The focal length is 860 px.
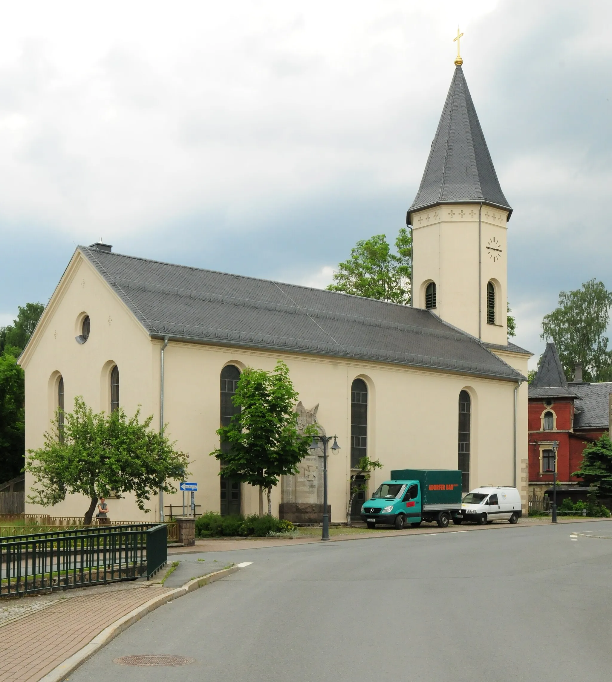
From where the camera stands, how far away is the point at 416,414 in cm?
4094

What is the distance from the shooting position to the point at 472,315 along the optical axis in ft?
158

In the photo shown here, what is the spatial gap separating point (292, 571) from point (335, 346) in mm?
20555

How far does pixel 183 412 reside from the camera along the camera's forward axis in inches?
1265

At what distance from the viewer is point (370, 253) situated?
63.2 metres

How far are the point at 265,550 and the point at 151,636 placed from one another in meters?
14.0

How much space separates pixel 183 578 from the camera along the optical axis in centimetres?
1550

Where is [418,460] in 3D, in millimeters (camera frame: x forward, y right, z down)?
(40875, 5310, 5650)

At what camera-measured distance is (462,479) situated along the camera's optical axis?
4144 centimetres

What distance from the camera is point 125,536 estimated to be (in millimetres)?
14727

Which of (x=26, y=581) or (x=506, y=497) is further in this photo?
(x=506, y=497)

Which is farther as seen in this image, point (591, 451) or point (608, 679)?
point (591, 451)

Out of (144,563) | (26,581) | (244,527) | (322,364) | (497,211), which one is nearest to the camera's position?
(26,581)

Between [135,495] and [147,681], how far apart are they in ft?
77.3

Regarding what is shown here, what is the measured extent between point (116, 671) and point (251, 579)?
8234mm

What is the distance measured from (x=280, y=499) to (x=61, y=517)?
8.38m

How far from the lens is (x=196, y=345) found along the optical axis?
1286 inches

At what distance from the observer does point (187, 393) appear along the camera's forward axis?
32.3 meters

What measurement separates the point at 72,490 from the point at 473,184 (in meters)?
31.3

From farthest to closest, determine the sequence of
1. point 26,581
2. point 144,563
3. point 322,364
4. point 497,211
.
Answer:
point 497,211 → point 322,364 → point 144,563 → point 26,581

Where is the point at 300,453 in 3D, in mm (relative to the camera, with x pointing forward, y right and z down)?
(31016, -209, 4040)

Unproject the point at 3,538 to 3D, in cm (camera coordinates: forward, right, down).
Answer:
(1295, -453, 295)

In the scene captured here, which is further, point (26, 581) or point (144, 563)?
point (144, 563)
